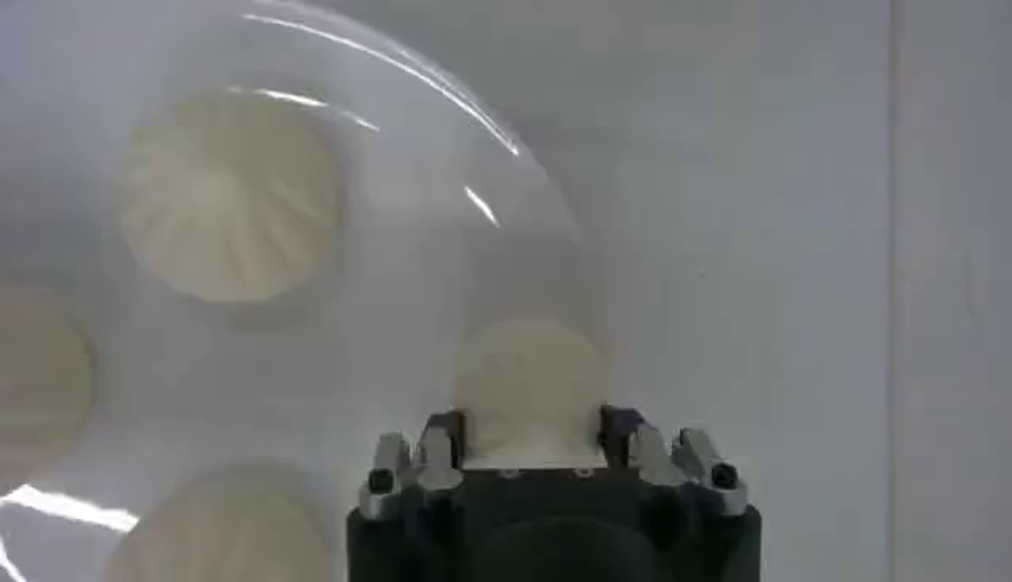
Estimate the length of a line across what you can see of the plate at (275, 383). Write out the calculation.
Physical size ≈ 21.5 cm
Opposite edges: (43, 291), (584, 291)
Size in pixels = 584 - 43 = 541 px
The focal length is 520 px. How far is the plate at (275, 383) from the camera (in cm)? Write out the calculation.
Depth = focal length · physical size / size in pixels = 520 · 21.5 / 541 = 20.7 cm
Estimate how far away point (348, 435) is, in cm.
22.0
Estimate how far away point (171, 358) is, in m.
0.20
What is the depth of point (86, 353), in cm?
19.2
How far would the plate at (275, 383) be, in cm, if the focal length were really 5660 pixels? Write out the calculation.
Depth = focal length · physical size / size in pixels = 5660 · 21.5 / 541 = 224.9 cm
